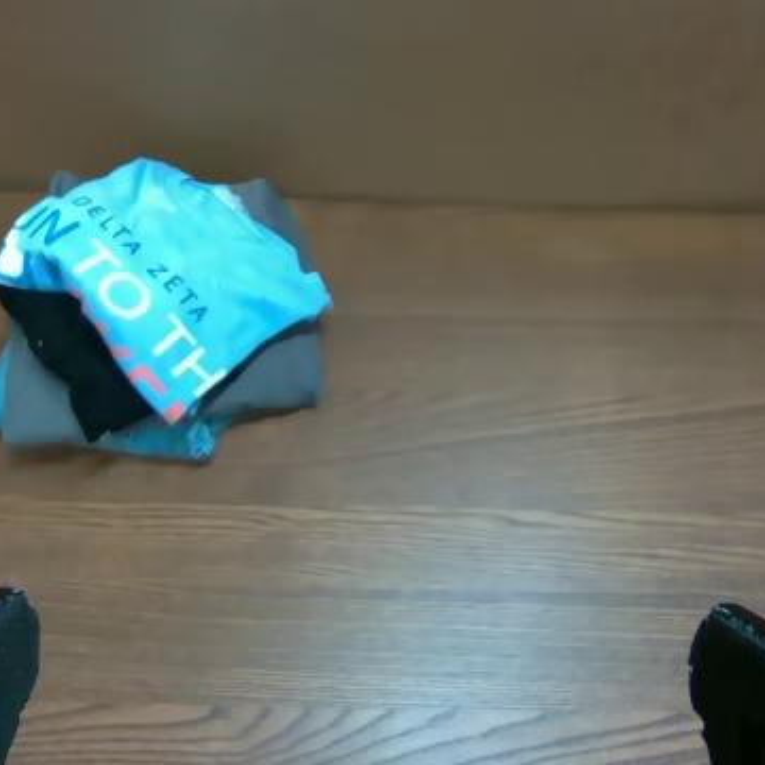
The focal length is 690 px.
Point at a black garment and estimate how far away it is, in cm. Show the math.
Position in the image: (66, 347)
Opposite edges: (34, 292), (122, 427)
Span in pixels = √((122 − 34)² + (427 − 292)²) = 161 px
Physical span ≈ 13.2 cm
Distance from the camera = focal length × physical span ÷ span in pixels = 690 × 13.2 ÷ 161 = 56.6 cm
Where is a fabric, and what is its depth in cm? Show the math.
Position in the image: (185, 279)
Opposite edges: (66, 197), (254, 349)
Span in pixels = √((254 − 66)² + (349 − 197)²) = 242 px
Physical span ≈ 19.7 cm
Distance from the camera = focal length × physical span ÷ span in pixels = 690 × 19.7 ÷ 242 = 56.2 cm
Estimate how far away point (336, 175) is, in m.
0.767
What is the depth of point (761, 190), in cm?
77.5
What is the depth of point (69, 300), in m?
0.560
